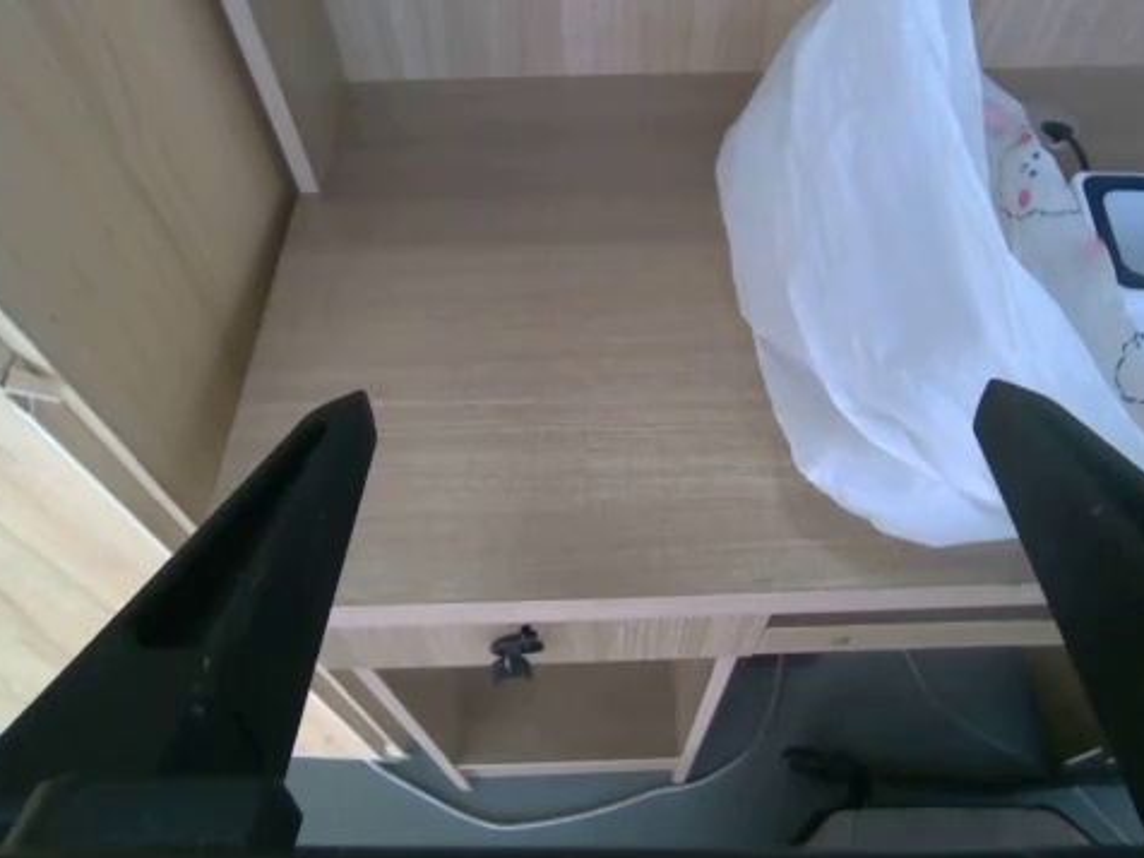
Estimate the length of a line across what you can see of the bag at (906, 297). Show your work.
Physical span: about 21.3 cm
Edges: (762, 374), (1077, 208)
Apparent span = sqrt((1077 - 762)^2 + (374 - 208)^2) = 356 px
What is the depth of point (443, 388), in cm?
46.7
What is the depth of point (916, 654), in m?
1.077
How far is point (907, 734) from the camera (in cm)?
102.1
